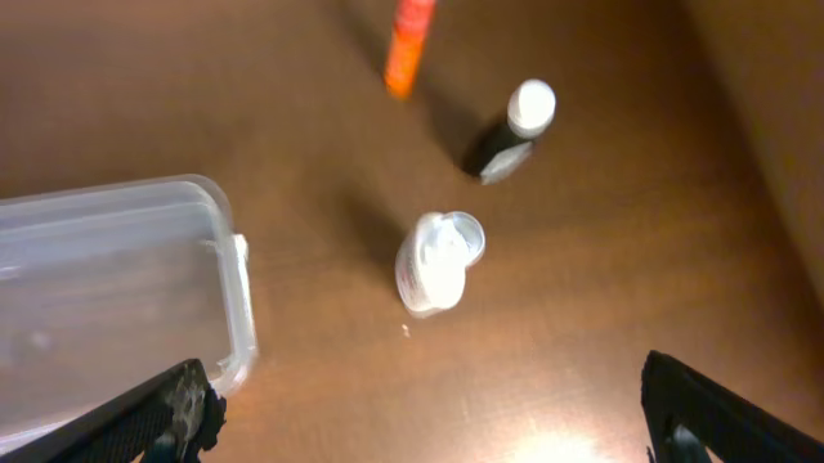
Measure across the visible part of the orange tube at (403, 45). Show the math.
Real size: about 2.6 cm
Endpoints: (392, 42), (422, 50)
Apparent size = sqrt((422 - 392)^2 + (50 - 42)^2) = 31 px
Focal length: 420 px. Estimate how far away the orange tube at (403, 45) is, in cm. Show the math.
Depth = focal length * real size / apparent size = 420 * 2.6 / 31 = 35.2 cm
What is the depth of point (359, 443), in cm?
32.7
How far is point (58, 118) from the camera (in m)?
0.35
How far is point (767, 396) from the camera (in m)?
0.40
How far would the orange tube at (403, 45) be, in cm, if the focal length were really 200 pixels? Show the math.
Depth = focal length * real size / apparent size = 200 * 2.6 / 31 = 16.8 cm
